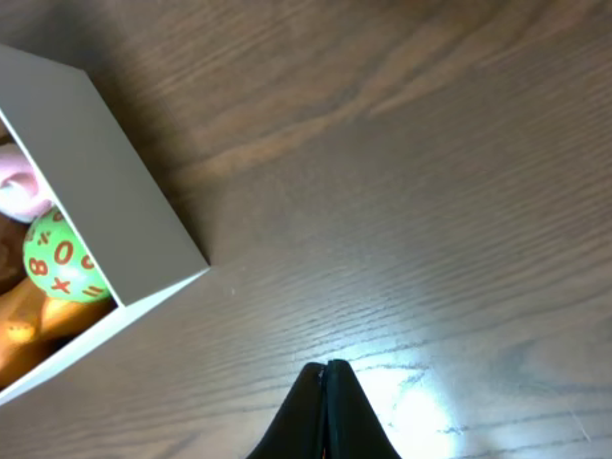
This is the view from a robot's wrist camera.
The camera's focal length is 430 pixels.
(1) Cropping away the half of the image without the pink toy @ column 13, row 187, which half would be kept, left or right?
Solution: Left
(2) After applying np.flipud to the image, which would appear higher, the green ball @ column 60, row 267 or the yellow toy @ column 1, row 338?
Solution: The yellow toy
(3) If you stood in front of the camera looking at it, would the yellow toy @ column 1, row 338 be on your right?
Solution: Yes
